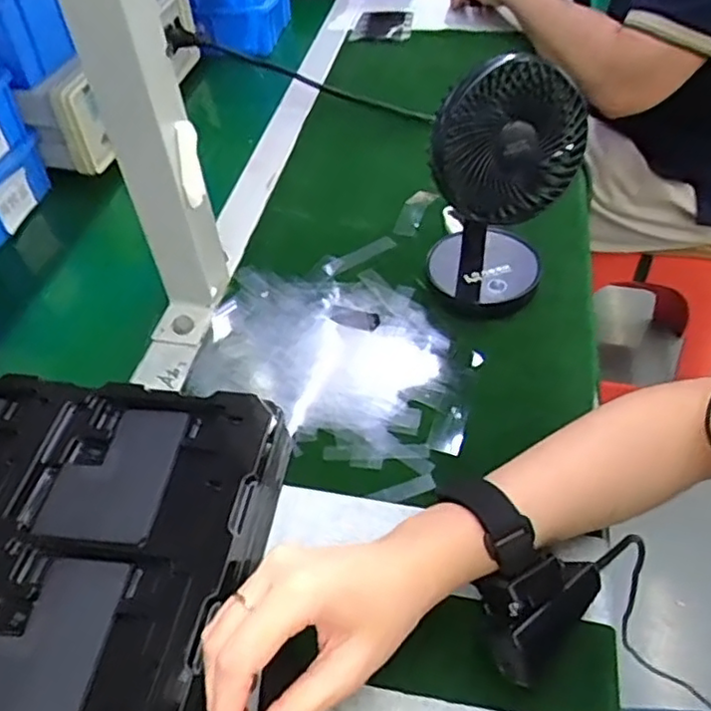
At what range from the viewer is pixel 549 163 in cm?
45.9

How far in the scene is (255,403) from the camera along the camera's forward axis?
41.1 centimetres

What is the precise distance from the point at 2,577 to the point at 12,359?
1.261ft

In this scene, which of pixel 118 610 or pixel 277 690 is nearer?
pixel 277 690

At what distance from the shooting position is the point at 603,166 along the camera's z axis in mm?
1100

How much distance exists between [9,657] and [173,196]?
30.2cm

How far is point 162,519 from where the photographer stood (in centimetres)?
37.4

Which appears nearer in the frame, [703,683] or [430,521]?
[430,521]

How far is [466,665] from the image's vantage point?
35.0 centimetres

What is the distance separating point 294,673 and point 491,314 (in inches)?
12.60

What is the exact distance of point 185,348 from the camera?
52.6 centimetres

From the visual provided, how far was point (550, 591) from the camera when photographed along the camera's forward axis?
1.097ft

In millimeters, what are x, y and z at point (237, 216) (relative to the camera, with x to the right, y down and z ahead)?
(-122, -144, 682)

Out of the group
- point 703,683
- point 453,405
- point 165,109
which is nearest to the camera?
point 165,109

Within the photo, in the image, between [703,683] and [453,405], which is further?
[703,683]

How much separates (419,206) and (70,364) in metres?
0.415

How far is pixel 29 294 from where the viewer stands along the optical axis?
681mm

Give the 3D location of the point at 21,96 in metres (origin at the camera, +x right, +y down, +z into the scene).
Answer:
(-0.322, -0.250, 0.634)

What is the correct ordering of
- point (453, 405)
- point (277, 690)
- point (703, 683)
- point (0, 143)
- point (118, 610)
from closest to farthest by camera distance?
point (277, 690) → point (118, 610) → point (453, 405) → point (0, 143) → point (703, 683)

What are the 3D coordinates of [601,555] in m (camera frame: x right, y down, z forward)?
(0.151, 0.122, 0.404)

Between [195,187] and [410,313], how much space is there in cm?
19.6

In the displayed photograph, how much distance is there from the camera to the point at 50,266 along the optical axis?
0.702m

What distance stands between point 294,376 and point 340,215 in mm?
228
